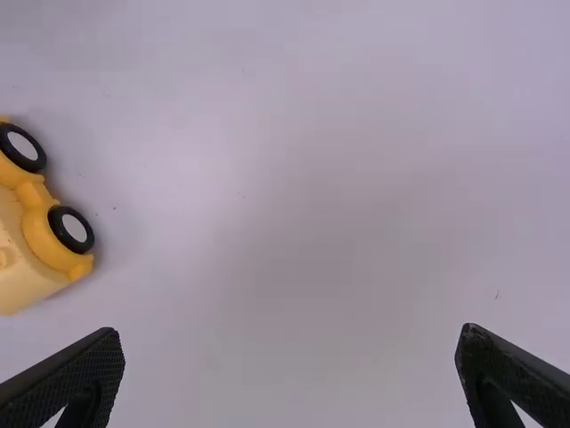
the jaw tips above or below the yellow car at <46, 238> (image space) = below
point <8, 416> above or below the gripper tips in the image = below
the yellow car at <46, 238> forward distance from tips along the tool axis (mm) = 71
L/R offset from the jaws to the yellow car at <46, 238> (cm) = 11 to the left
